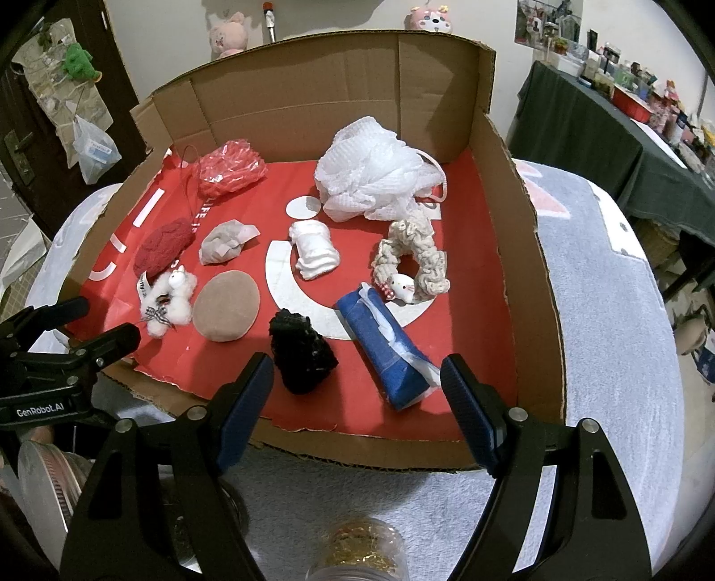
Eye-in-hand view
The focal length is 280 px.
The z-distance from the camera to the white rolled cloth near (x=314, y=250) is 18.4 centimetres.
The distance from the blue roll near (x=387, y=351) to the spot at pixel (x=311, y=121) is 21.8 centimetres.
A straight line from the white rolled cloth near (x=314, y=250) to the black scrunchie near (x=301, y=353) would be 7.2 centimetres long.
